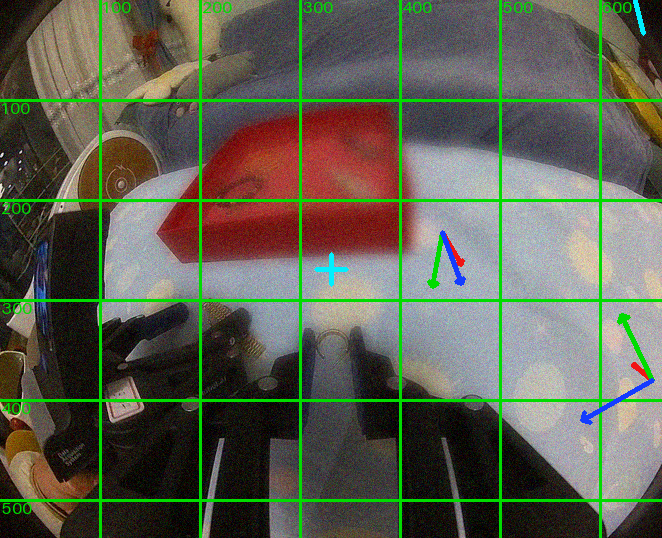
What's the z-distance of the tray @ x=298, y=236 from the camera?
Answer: That's 19.8 centimeters.
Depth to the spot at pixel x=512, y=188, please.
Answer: 21.6 centimeters or so.
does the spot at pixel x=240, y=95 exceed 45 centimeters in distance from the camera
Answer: Yes.
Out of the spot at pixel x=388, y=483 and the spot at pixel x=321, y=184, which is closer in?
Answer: The spot at pixel x=388, y=483, I think.
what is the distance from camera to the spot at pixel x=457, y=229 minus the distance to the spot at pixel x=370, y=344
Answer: My estimate is 3.7 centimeters.
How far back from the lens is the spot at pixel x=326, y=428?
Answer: 13.3 centimeters, roughly.
